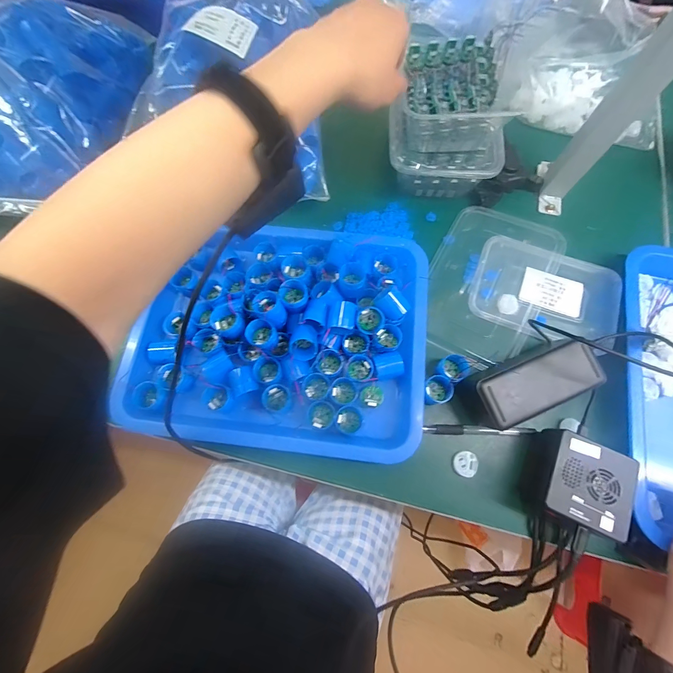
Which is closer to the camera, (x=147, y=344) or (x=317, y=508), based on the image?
(x=147, y=344)

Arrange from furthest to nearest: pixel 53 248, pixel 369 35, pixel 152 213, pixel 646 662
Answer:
1. pixel 646 662
2. pixel 369 35
3. pixel 152 213
4. pixel 53 248

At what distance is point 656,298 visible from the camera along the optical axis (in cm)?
38.8

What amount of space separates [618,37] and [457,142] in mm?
273

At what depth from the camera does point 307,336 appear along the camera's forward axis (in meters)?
0.340

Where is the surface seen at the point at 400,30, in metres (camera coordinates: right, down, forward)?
(0.048, -0.229, 0.237)

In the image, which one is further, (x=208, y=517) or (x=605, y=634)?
(x=208, y=517)

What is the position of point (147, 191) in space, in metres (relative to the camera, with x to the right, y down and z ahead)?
(-0.099, -0.076, 0.167)

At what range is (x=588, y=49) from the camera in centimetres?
43.3

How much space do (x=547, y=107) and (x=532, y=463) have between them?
505 millimetres

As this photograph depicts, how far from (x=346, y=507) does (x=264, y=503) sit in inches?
5.14

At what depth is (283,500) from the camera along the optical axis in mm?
546

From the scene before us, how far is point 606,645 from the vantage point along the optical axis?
0.980 feet

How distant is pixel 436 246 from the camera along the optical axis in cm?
42.2

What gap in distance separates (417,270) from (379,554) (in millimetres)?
416

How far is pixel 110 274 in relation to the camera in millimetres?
159

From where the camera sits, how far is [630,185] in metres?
0.519

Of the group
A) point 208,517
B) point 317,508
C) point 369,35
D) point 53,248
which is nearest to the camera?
point 53,248

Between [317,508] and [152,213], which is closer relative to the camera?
[152,213]

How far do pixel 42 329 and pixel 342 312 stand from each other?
24.5cm

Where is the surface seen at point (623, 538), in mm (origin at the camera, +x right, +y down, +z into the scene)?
(253, 178, 280)

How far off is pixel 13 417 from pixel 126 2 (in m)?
0.735

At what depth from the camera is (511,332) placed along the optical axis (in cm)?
37.8
